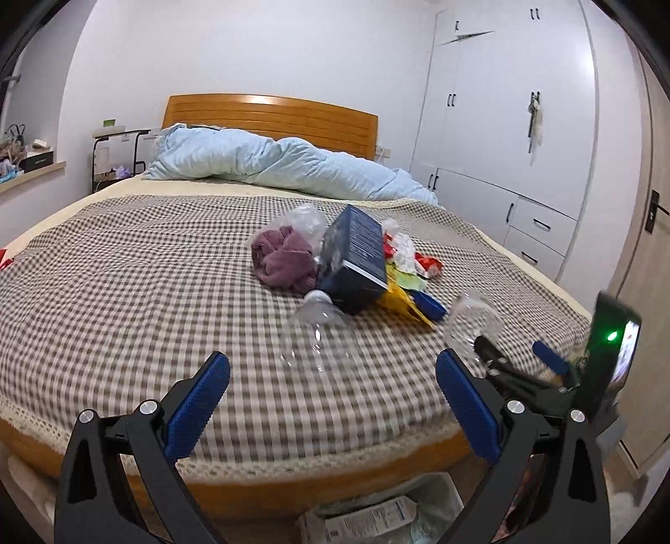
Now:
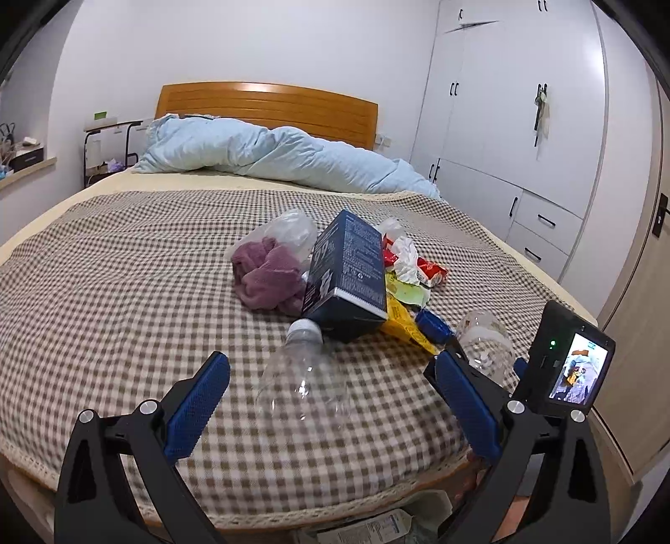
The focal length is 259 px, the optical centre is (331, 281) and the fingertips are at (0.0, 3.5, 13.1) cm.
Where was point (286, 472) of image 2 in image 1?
[303, 415]
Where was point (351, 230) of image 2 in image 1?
[355, 220]
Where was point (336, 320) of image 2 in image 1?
[345, 290]
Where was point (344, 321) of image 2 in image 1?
[352, 291]
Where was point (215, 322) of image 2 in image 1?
[238, 295]
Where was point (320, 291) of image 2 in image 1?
[330, 266]
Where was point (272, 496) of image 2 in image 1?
[290, 440]
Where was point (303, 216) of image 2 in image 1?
[314, 210]
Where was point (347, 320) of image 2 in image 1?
[355, 290]
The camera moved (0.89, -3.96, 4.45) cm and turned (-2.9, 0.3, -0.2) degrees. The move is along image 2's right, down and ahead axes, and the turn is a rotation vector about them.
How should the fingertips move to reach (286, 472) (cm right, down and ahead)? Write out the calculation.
In image 1: (303, 415)
Lens distortion: too large to triangulate
Depth by eye ~ 14.7 cm
Right of the camera ~ -3.2 cm
Down from the camera ~ 13.7 cm
From the fingertips = (right, down, depth) - fingertips = (-3.2, 13.7, 14.7) - (0.0, 3.5, 13.1) = (-3.2, 10.2, 1.6) cm
If I closed now, would that point be between the fingertips? no
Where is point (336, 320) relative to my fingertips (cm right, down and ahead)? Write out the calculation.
In image 1: (345, 290)
Lens distortion: small
Without the rotation = (345, 290) rotated by (2.9, -0.3, 0.2) degrees = (344, 277)
Shift in y = 277 - 320 = -43 px
Pixels from centre = 277 - 281 = -4 px
Depth = (focal length * move down - pixels from centre * move ahead) / shift = (259 * (-3.96) - (-4) * 4.45) / (-43) = (-1025.64 - (-17.8)) / (-43) = -1007.84 / (-43) = 23.4 cm
Right of the camera = (x - centre x) * depth / focal length = (336 - 331) * 23.4 / 259 = 0.5 cm
Down from the camera = (y - centre y) * depth / focal length = (320 - 281) * 23.4 / 259 = 3.5 cm
From the fingertips = (right, down, depth) - fingertips = (0.5, 3.5, 23.4) - (0.0, 3.5, 13.1) = (0.5, 0.0, 10.3) cm
If I closed now, would that point be between the fingertips? no
